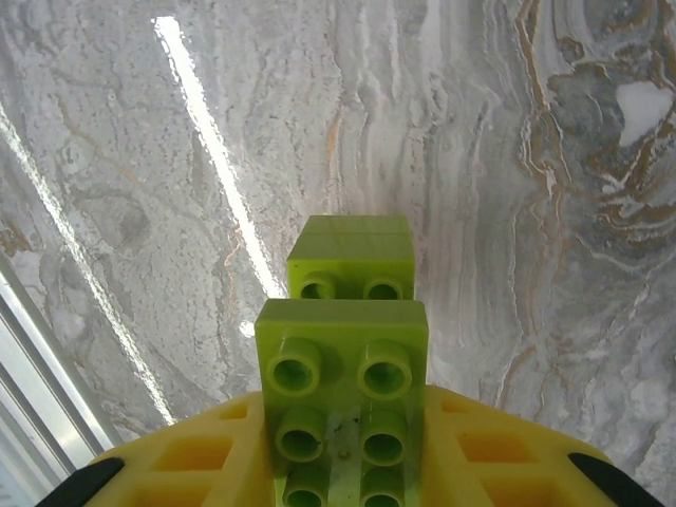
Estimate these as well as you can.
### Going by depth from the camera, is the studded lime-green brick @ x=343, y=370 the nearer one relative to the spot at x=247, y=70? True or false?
True.

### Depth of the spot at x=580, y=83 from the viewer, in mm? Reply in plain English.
The spot at x=580, y=83 sits about 146 millimeters away.

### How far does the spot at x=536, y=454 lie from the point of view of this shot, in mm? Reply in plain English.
63 millimeters.

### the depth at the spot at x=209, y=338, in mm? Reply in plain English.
It's about 211 millimeters away.

